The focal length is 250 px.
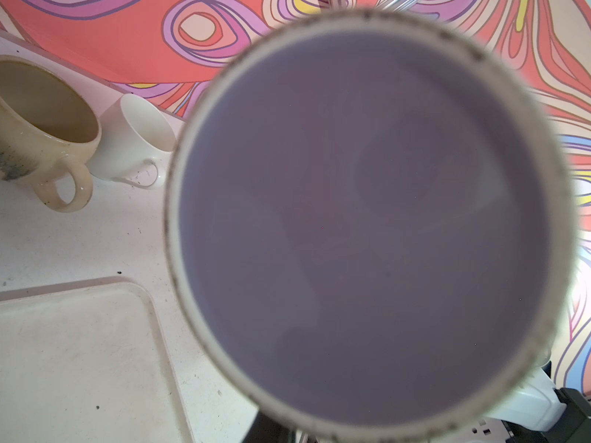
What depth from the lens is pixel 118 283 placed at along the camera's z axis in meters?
0.312

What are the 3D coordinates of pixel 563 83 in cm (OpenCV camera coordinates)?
(61.0, -29.2, 51.1)

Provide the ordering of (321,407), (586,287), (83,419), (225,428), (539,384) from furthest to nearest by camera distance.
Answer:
1. (586,287)
2. (225,428)
3. (539,384)
4. (83,419)
5. (321,407)

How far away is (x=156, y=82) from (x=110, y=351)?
49.5 centimetres

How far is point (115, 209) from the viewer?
0.368m

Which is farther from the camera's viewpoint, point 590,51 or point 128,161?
point 590,51

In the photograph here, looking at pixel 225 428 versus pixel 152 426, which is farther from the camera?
pixel 225 428

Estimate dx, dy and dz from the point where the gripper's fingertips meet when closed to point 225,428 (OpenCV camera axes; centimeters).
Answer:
(-10.3, 22.3, 26.8)

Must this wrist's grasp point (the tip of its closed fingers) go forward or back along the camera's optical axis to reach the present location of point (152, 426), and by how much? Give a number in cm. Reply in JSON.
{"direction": "forward", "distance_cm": 19.1}

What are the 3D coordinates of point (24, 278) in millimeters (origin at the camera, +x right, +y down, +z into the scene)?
(-253, 50, 254)

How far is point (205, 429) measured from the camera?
0.337 metres

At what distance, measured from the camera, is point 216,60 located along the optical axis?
1.860 feet

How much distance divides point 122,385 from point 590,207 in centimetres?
89.7

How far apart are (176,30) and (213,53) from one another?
8.8 centimetres

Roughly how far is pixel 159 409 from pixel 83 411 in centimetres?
7.5

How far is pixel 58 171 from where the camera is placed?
10.16 inches

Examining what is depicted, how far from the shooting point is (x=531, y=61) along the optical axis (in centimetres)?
53.0

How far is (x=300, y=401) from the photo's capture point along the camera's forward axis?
52 millimetres

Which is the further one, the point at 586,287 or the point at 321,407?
the point at 586,287

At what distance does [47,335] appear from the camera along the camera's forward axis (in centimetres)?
24.7

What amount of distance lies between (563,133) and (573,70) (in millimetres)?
131

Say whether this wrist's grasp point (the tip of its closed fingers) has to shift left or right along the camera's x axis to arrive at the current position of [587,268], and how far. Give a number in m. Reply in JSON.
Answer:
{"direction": "right", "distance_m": 0.658}

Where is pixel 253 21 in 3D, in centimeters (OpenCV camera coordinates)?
(-8.7, -39.5, 52.5)

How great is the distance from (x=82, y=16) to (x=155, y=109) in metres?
0.179

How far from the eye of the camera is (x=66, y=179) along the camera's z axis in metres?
0.327

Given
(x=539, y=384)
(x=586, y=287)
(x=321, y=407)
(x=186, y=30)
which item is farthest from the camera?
(x=586, y=287)

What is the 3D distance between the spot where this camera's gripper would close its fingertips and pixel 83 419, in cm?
27.4
